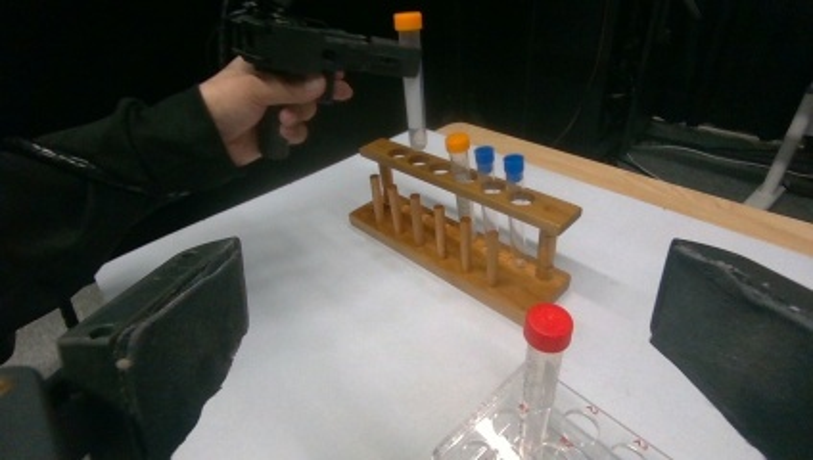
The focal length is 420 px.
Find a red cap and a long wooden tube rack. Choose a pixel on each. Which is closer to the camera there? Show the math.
Red cap: at (549, 321), depth: about 18.5 cm
Long wooden tube rack: at (464, 253), depth: about 36.9 cm
Depths: 18.5 < 36.9
Answer: red cap
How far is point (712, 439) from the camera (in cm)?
25.8
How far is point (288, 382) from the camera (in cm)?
32.1
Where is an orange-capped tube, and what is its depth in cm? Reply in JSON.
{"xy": [407, 20], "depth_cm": 32.3}
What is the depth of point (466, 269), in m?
0.380
